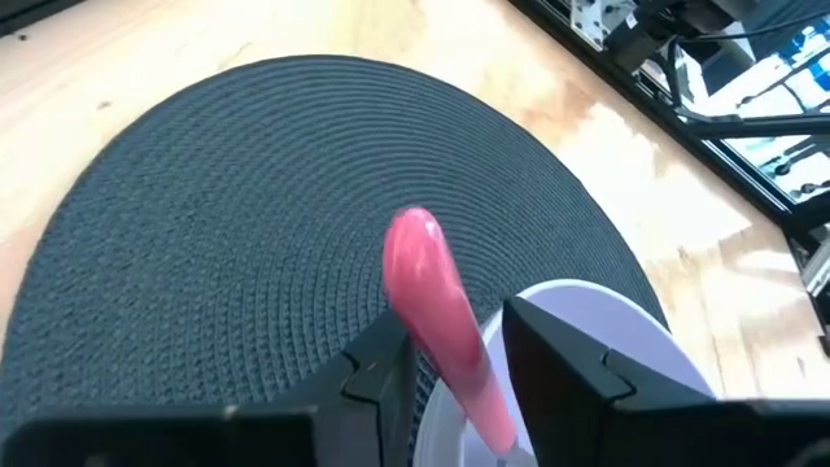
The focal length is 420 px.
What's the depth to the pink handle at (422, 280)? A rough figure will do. 7 cm
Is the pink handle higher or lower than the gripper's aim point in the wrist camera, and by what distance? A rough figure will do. 2 cm up
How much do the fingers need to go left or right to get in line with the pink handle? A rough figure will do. 1 cm left
